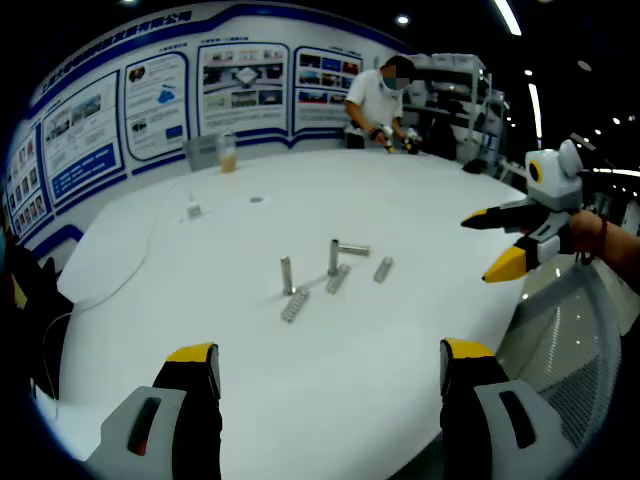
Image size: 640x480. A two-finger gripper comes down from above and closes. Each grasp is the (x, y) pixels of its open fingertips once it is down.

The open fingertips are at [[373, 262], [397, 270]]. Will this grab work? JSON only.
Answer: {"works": true}

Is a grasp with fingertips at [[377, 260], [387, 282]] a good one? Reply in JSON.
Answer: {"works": false, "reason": "slips"}

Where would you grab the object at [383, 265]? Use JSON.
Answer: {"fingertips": [[367, 265], [397, 277]]}

